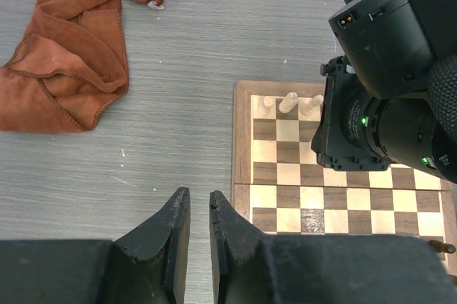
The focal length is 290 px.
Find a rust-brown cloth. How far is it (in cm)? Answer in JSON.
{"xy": [47, 93], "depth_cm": 37.1}
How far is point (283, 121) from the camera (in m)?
0.39
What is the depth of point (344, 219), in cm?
36.8
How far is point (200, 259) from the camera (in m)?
0.38
